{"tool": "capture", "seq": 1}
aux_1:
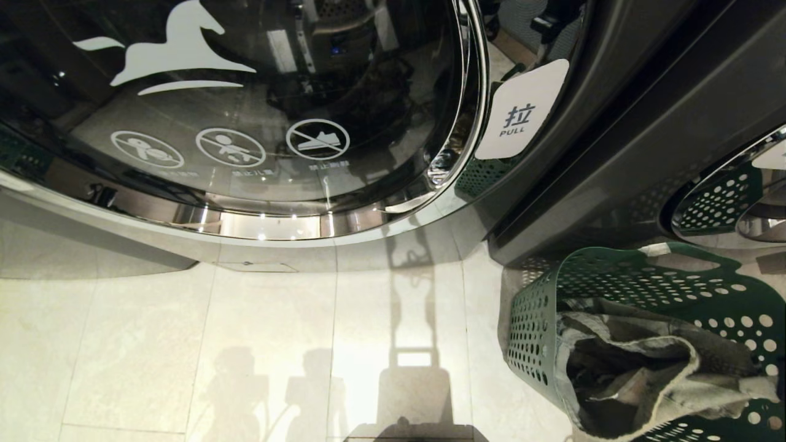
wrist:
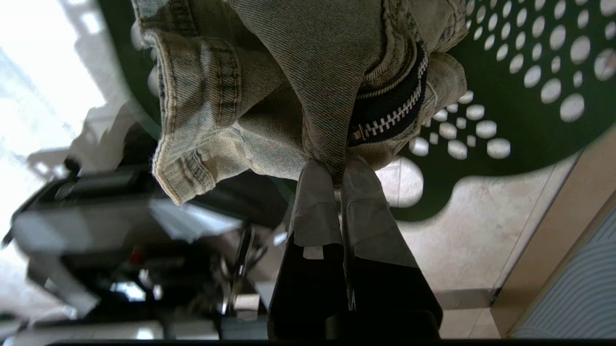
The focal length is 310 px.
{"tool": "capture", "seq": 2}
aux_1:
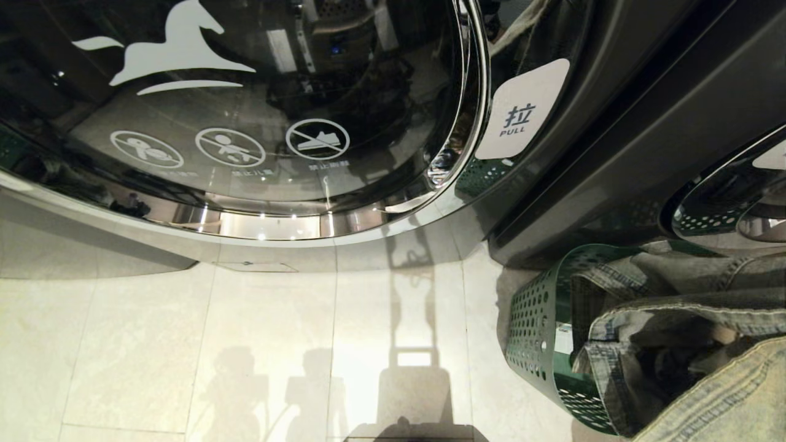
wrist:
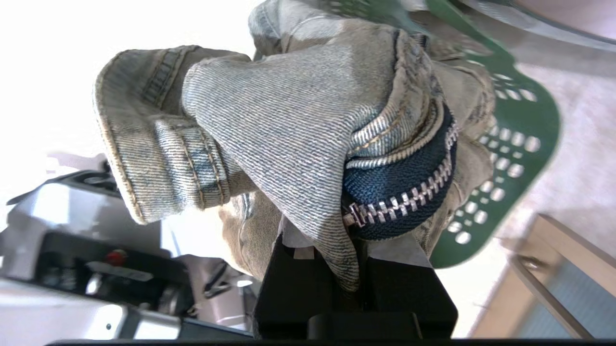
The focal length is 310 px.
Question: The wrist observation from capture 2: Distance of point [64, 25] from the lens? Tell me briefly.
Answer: Seen from the camera, point [64, 25] lies at a depth of 682 millimeters.

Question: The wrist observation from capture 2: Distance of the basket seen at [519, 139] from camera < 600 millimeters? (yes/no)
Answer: Yes.

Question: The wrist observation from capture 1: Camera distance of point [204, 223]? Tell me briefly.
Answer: Relative to the camera, point [204, 223] sits at a depth of 435 millimeters.

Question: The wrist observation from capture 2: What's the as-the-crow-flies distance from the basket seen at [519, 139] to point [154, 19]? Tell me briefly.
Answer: The vector from the basket seen at [519, 139] to point [154, 19] has a length of 715 millimeters.

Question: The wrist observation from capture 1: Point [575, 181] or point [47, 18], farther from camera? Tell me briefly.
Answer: When point [575, 181] and point [47, 18] are compared by camera distance, the farther is point [575, 181].

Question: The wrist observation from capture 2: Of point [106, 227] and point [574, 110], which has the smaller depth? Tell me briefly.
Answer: Between point [574, 110] and point [106, 227], the nearer to the camera turns out to be point [106, 227].

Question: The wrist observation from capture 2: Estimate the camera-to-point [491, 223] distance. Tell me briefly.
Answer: Point [491, 223] sits 426 millimeters from the camera.

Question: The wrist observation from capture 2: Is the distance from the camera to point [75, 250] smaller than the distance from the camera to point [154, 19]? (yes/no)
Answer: Yes.

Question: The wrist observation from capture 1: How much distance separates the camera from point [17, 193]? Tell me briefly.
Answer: Point [17, 193] sits 769 millimeters from the camera.

